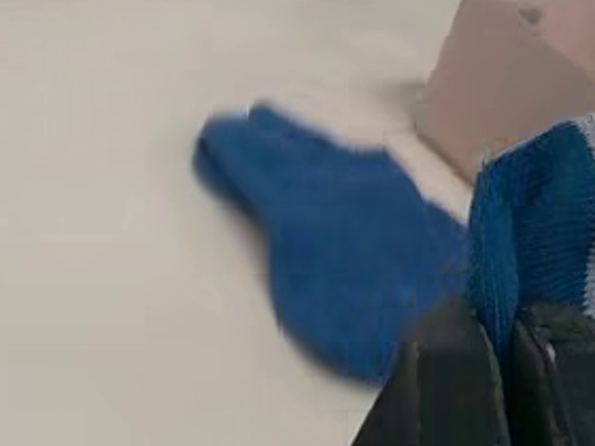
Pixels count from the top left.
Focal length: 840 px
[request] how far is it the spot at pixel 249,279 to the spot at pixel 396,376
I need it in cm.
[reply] ~25.6 centimetres
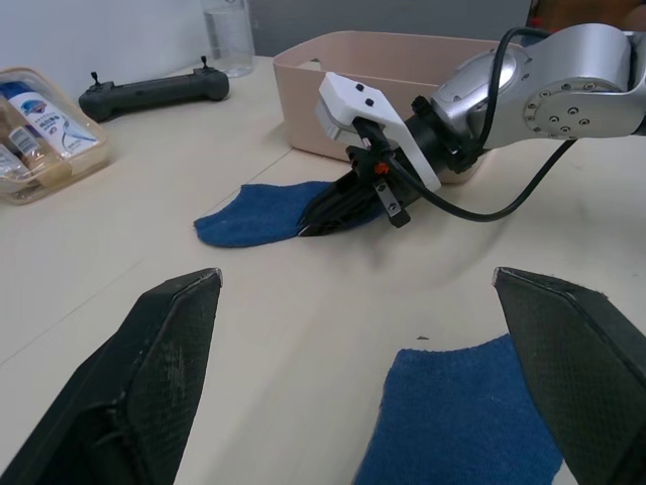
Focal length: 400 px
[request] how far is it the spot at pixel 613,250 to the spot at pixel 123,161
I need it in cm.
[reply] ~50.3 centimetres
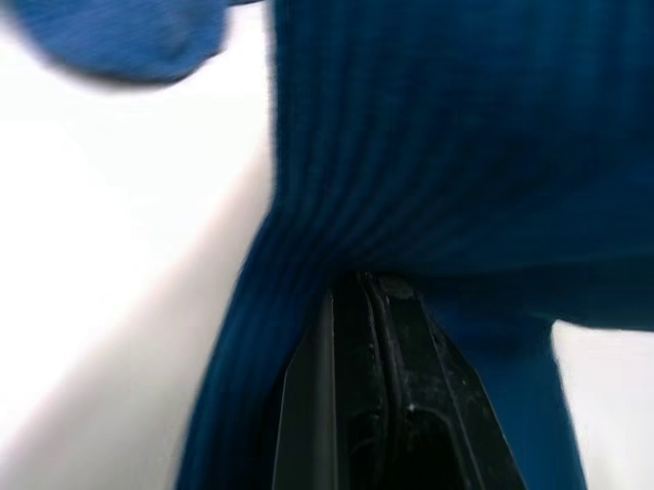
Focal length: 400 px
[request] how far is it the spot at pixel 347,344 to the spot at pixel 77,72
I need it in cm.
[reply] ~14.9 centimetres
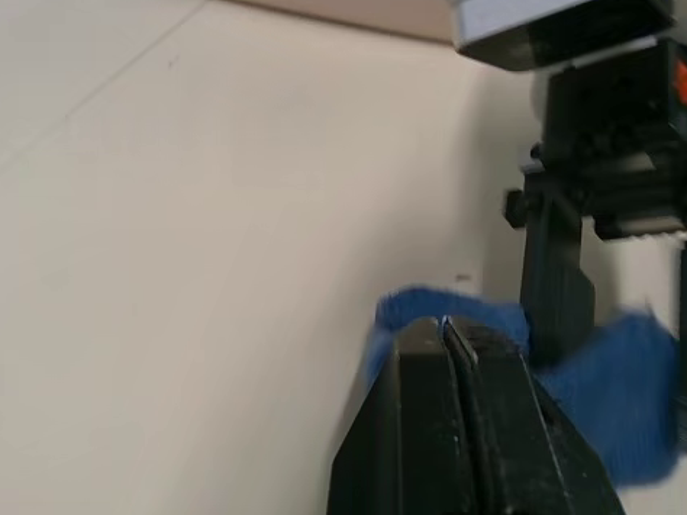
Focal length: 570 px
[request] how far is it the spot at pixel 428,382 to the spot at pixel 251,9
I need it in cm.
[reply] ~38.3 centimetres
